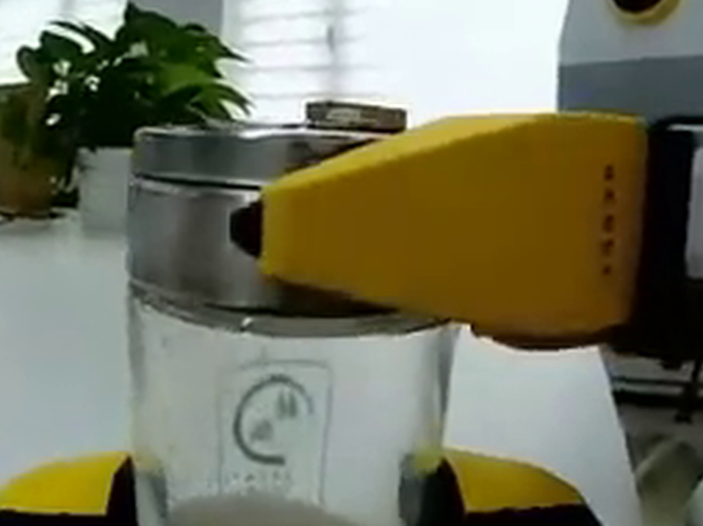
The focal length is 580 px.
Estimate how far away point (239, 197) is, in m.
0.08
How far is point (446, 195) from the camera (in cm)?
6.9
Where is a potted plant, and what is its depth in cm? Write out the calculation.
Position in the image: (95, 89)
Opposite edges: (43, 165), (192, 25)
Span in pixels = √((192 − 43)² + (165 − 25)²) = 204 px
Actual span ≈ 32.4 cm
Depth = focal length × actual span / span in pixels = 580 × 32.4 / 204 = 92.1 cm
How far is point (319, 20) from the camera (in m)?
2.55
